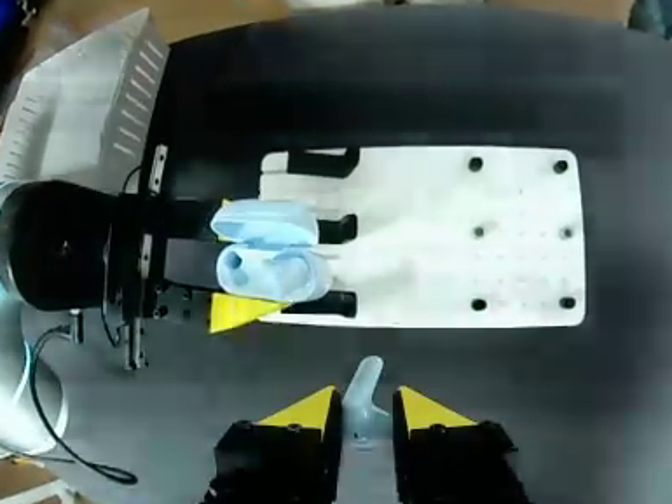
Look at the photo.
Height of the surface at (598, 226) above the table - 0.000m
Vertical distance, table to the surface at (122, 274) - 0.164m
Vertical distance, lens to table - 0.318m
